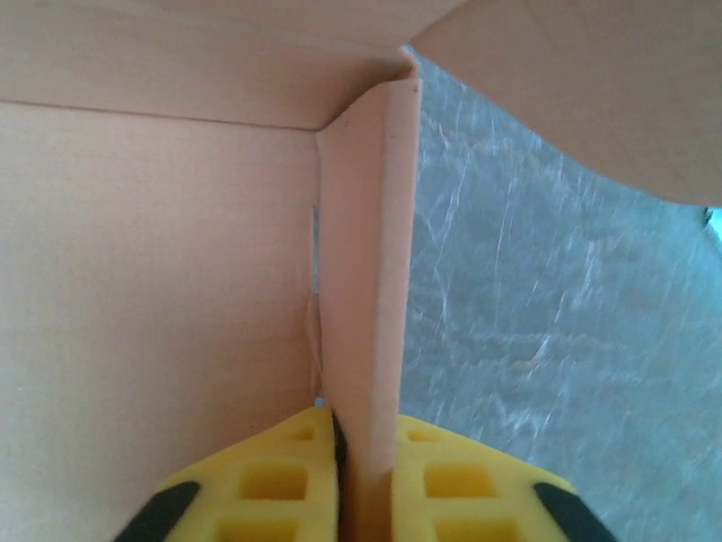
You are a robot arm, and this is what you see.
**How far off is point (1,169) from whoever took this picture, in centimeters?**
Estimated at 8.1 cm.

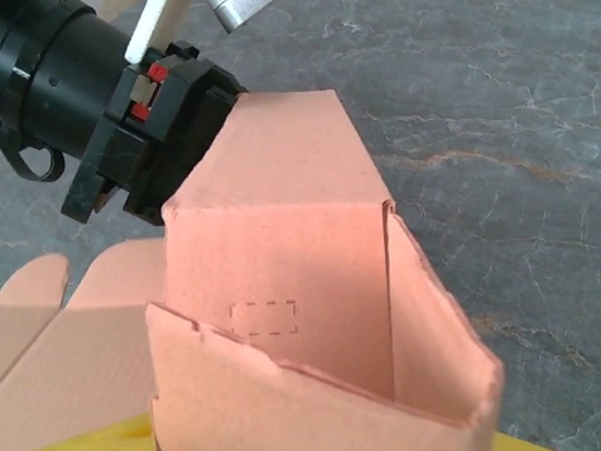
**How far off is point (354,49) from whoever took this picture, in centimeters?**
Estimated at 40.2 cm.

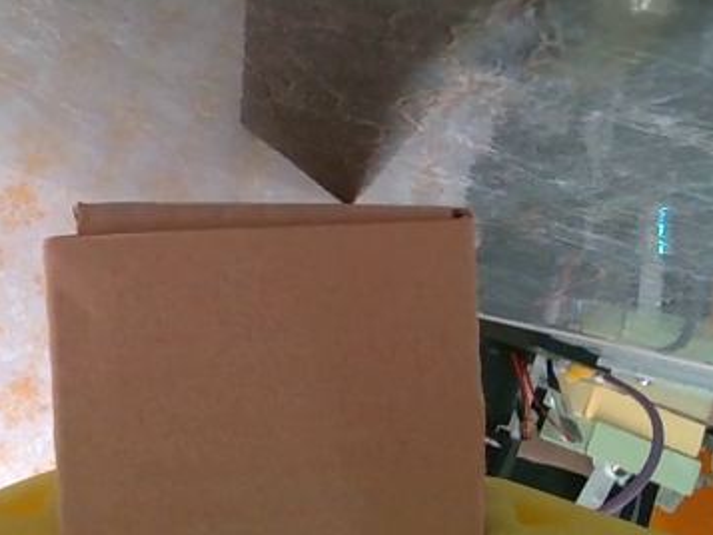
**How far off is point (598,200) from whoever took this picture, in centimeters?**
Estimated at 12.8 cm.

